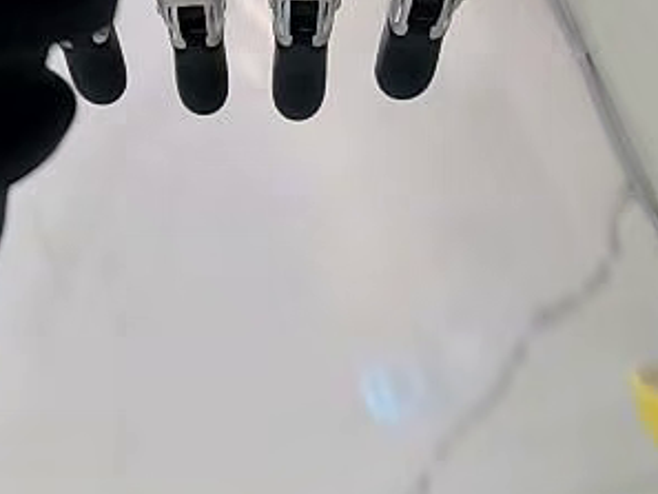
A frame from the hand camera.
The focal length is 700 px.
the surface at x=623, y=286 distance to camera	25.2in
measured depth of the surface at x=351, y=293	26.7in
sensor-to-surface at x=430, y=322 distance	26.3in
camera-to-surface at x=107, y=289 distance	28.1in
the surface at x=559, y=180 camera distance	25.3in
